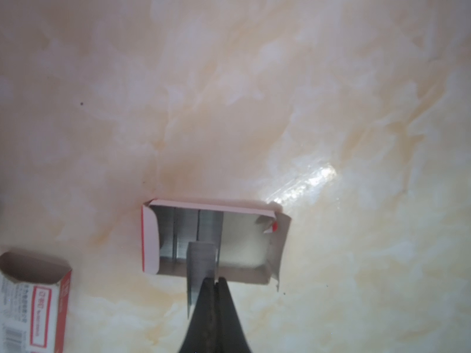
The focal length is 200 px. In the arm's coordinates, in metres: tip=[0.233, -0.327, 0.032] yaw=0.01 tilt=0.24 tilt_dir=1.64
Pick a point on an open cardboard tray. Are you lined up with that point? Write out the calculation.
Open cardboard tray: at (244, 244)
Spot straight below the gripper: (212, 258)
Offset right in the image ≈ 0.018 m
Offset up in the image ≈ 0.009 m
Image right, in the arm's axes = (cos(yaw), sin(yaw)) = (cos(0.01), sin(0.01)) = (1.000, 0.010)
Image up, in the arm's axes = (-sin(yaw), cos(yaw)) = (-0.010, 1.000)
Move = offset right × image right + offset up × image up = 0.018 × (1.000, 0.010) + 0.009 × (-0.010, 1.000) = (0.018, 0.009) m
Target = tip + move = (0.233, -0.327) + (0.018, 0.009) = (0.251, -0.318) m
Distance to move = √(0.018² + 0.009²) = 0.02012 m
Lined up (within 0.02 m)? 0.02012 ≥ 0.02, so no
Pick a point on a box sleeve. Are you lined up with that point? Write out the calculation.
Box sleeve: at (29, 308)
Spot straight below the gripper: (212, 258)
Offset right in the image ≈ -0.105 m
Offset up in the image ≈ -0.024 m
Image right, in the arm's axes = (cos(yaw), sin(yaw)) = (cos(0.01), sin(0.01)) = (1.000, 0.010)
Image up, in the arm's axes = (-sin(yaw), cos(yaw)) = (-0.010, 1.000)
Move = offset right × image right + offset up × image up = -0.105 × (1.000, 0.010) + (-0.024) × (-0.010, 1.000) = (-0.105, -0.025) m
Target = tip + move = (0.233, -0.327) + (-0.105, -0.025) = (0.128, -0.352) m
Distance to move = √((-0.105)² + (-0.025)²) = 0.108 m
Lined up (within 0.02 m)? 0.108 ≥ 0.02, so no
